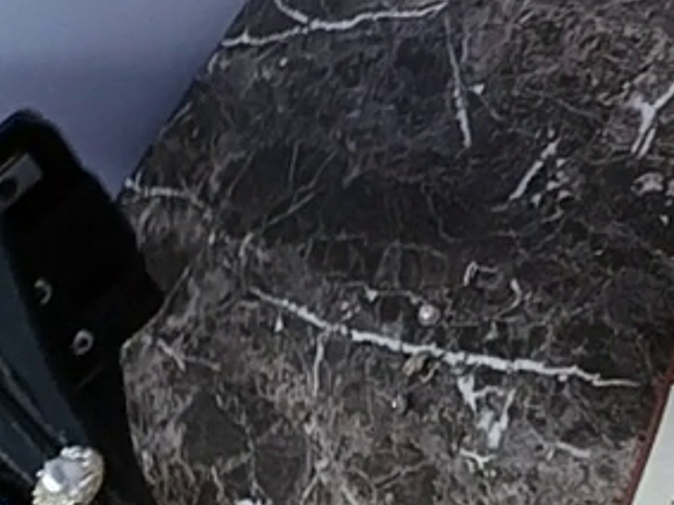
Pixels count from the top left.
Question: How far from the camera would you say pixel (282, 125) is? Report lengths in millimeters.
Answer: 610

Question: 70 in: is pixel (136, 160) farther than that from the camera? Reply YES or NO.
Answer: NO

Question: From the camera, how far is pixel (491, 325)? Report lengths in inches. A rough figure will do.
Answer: 16

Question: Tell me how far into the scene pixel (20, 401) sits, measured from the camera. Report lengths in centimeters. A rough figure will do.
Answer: 16

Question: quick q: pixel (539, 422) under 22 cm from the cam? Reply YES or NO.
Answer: NO

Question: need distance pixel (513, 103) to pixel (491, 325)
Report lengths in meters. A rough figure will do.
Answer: 0.14

